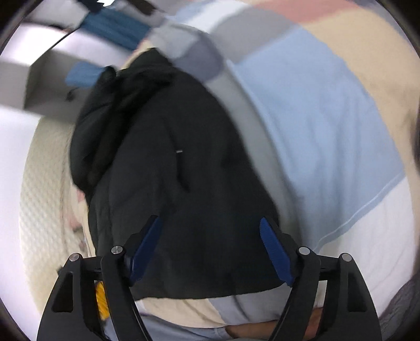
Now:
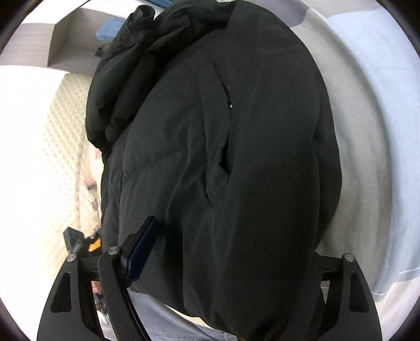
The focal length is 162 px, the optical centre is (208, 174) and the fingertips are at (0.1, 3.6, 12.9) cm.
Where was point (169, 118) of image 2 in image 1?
[139, 162]
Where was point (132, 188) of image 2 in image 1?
[120, 219]
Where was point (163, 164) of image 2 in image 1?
[138, 197]
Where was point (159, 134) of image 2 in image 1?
[134, 173]
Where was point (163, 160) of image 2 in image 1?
[137, 195]
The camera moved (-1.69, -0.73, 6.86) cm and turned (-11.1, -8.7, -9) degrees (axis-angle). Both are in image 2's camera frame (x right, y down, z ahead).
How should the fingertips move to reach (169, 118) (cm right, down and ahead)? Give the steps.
Same point in image 1: (139, 162)
Lens distortion: too large to triangulate
Depth ≈ 16.8 cm
Right of the camera ≈ -4.3 cm
Down from the camera ≈ -6.2 cm
From the fingertips = (right, down, depth) − fingertips = (-4.3, -6.2, 16.8) − (0.1, 3.6, 12.9) = (-4.4, -9.8, 3.9) cm
If I closed now, would that point be between the fingertips? no
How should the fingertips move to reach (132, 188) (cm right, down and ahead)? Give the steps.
Same point in image 1: (120, 219)
Lens distortion: too large to triangulate
Depth ≈ 19.1 cm
Right of the camera ≈ -9.8 cm
Down from the camera ≈ 1.8 cm
From the fingertips = (right, down, depth) − fingertips = (-9.8, 1.8, 19.1) − (0.1, 3.6, 12.9) = (-9.9, -1.8, 6.2) cm
If I closed now, would that point be between the fingertips? no
